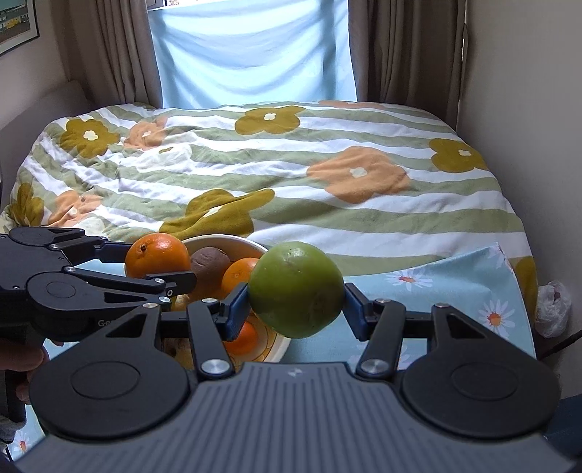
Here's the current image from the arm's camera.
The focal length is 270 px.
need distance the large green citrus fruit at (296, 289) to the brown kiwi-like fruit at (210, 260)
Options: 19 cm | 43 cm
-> 19 cm
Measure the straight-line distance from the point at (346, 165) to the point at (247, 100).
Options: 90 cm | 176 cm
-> 90 cm
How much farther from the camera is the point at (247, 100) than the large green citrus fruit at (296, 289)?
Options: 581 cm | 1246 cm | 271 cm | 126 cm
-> 126 cm
